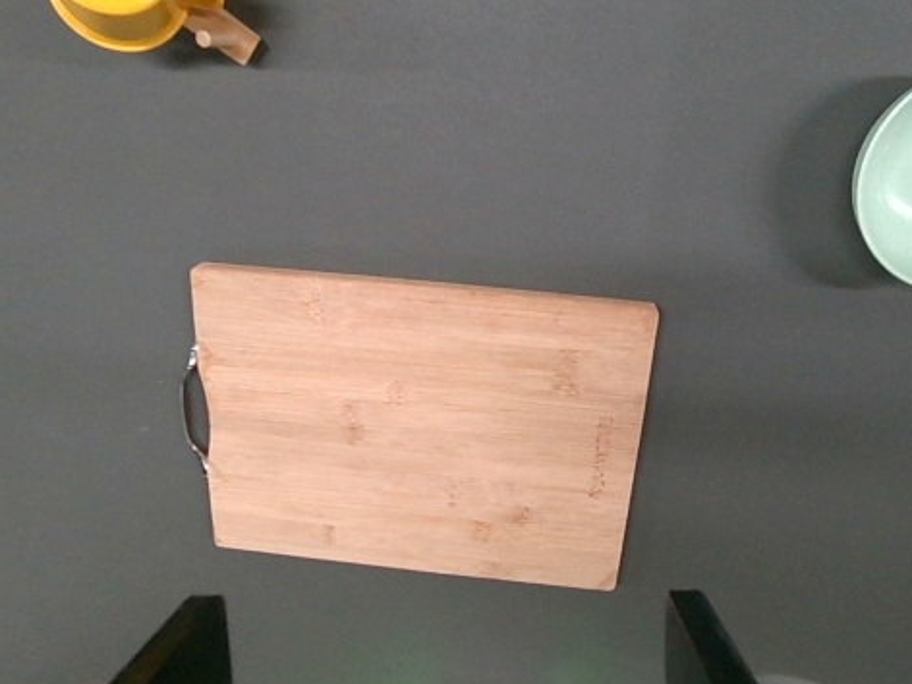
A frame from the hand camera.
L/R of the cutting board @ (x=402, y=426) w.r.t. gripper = Left.
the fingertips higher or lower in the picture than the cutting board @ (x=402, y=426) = Lower.
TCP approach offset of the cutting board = 0.399 meters.
